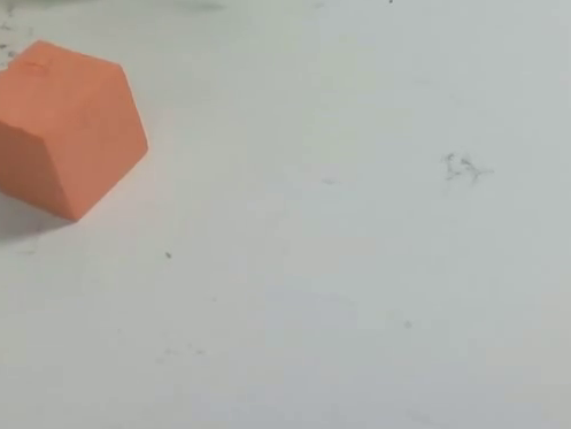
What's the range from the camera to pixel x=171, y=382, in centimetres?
26.7
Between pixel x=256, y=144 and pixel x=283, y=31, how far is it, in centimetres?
5.7
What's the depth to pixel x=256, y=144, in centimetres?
32.3
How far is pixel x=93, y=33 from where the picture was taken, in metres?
0.382
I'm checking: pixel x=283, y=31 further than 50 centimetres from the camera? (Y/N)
N
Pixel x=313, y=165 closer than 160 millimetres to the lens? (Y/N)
N
